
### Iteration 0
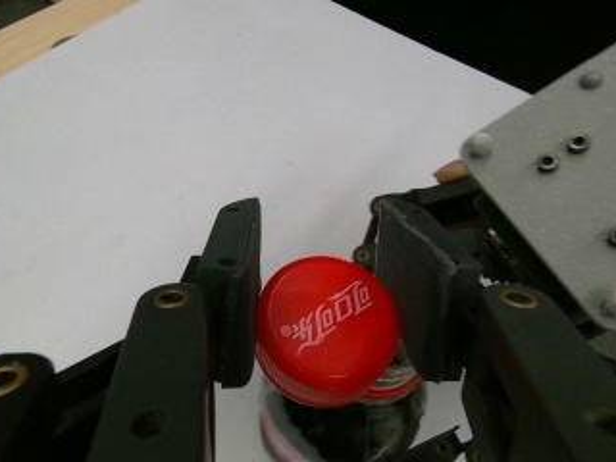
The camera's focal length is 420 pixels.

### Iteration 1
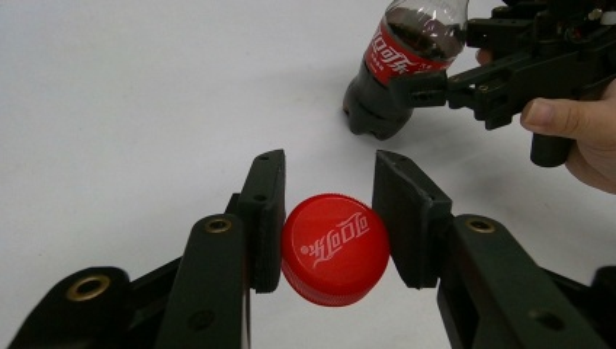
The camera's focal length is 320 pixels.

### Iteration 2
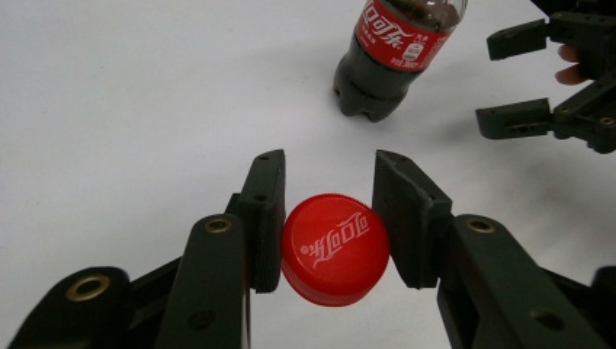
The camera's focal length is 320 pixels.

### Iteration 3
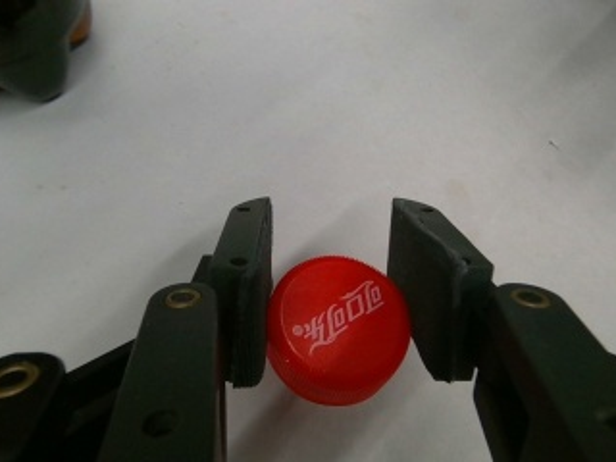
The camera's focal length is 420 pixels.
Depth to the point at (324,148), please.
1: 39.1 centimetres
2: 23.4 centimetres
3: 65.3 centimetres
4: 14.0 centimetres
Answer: 4
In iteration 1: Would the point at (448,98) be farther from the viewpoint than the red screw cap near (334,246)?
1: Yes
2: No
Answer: 1
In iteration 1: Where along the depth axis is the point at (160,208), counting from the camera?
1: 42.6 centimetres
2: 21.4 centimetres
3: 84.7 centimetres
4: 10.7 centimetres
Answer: 2
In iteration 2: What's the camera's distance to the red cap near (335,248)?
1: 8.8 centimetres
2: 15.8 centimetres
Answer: 1
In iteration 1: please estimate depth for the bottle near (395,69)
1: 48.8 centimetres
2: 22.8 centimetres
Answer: 2
